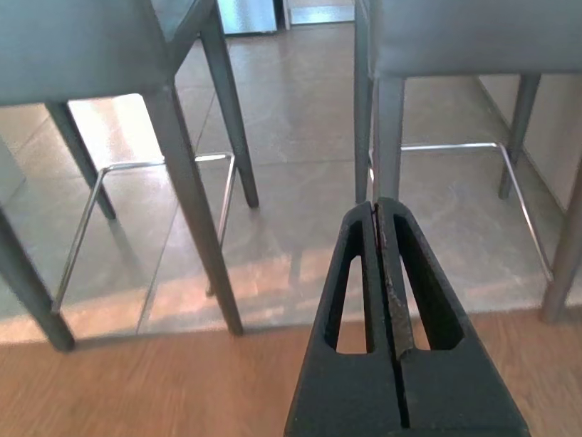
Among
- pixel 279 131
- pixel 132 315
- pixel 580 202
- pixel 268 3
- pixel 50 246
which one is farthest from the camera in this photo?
pixel 268 3

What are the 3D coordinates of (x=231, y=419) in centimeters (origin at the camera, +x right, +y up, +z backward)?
(-10.2, -35.2, -80.9)

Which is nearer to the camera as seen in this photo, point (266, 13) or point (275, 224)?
point (275, 224)

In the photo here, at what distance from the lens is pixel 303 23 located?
2293 millimetres

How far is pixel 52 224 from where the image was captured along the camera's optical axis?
1290 mm

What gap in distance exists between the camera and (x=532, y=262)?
98.8 cm

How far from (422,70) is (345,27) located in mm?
1794

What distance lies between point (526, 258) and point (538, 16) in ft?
2.064

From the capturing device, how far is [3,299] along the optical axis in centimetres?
109.8

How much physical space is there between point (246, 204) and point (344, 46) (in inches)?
44.25

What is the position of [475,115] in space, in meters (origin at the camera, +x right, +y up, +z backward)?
(0.629, 0.349, -1.512)

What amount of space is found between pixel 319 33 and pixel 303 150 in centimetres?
99.7

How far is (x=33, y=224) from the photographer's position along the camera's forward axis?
1298 mm

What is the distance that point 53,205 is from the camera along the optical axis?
4.435ft

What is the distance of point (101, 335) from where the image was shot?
986 mm

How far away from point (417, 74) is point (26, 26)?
18.35 inches

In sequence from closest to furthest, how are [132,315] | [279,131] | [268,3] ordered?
[132,315] → [279,131] → [268,3]

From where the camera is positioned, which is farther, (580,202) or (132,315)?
(132,315)

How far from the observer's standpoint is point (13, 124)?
1.750m

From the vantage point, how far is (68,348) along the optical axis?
959 millimetres

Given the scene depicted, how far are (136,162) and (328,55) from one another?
1025 mm

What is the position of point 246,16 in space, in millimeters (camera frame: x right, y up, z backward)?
(-198, 932, -2187)

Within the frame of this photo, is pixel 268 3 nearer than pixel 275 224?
No
